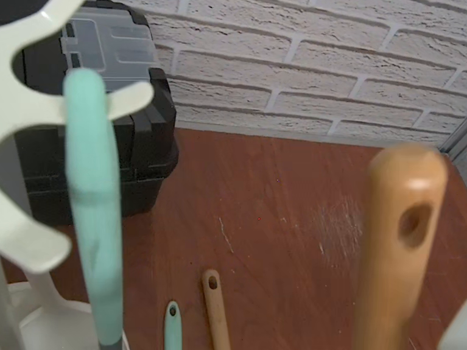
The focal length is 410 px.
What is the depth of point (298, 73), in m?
0.657
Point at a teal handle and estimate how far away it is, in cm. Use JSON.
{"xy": [80, 78], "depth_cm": 8.6}
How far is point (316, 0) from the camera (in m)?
0.563
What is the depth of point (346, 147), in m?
0.728
